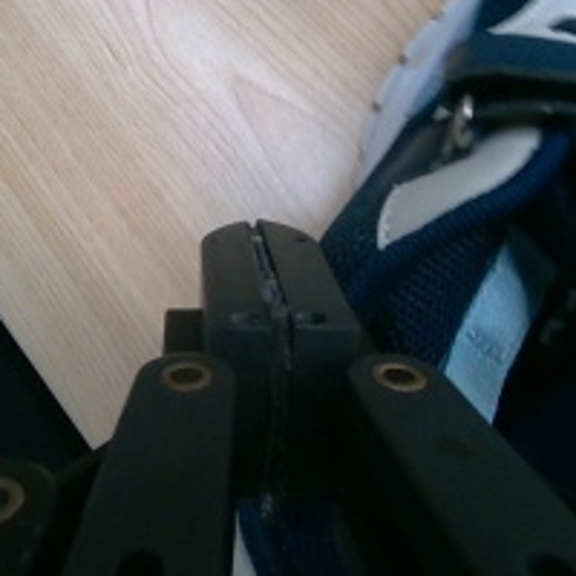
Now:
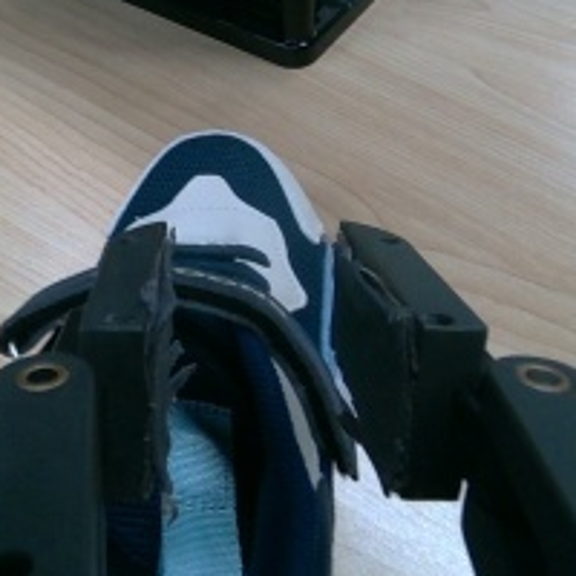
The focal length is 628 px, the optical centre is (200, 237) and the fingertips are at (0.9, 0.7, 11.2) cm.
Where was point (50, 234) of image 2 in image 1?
out of view
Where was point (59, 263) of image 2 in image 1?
[309, 15]
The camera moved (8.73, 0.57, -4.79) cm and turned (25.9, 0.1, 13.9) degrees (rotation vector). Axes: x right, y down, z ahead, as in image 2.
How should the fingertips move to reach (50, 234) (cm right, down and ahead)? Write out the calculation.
Match in image 1: out of view, so can't triangulate
Depth: about 27.3 cm
Right of the camera = (x - centre x) * depth / focal length = (50 - 200) * 27.3 / 628 = -6.5 cm
Down from the camera = (y - centre y) * depth / focal length = (234 - 237) * 27.3 / 628 = -0.1 cm
From the fingertips = (right, down, depth) - fingertips = (-6.5, -0.1, 27.3) - (0.9, 0.7, 11.2) = (-7.4, -0.8, 16.1) cm
Between the fingers? no
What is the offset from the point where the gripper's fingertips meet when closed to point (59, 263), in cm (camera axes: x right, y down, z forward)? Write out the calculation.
Match in image 1: (309, 15)
Lens distortion: small
Corrected for the turn = (309, 15) rotated by (-25.9, -0.1, -13.9) degrees = (282, 287)
Shift in x = 282 - 59 = 223 px
Pixels from centre = 282 - 200 = 82 px
Depth = (focal length * move right - pixels from centre * move ahead) / shift = (628 * 8.73 - 82 * (-4.79)) / 223 = (5482.44 - (-392.78)) / 223 = 5875.22 / 223 = 26.3 cm
Right of the camera = (x - centre x) * depth / focal length = (59 - 200) * 26.3 / 628 = -5.9 cm
Down from the camera = (y - centre y) * depth / focal length = (263 - 237) * 26.3 / 628 = 1.1 cm
From the fingertips = (right, down, depth) - fingertips = (-5.9, 1.1, 26.3) - (0.9, 0.7, 11.2) = (-6.8, 0.4, 15.1) cm
Between the fingers? no
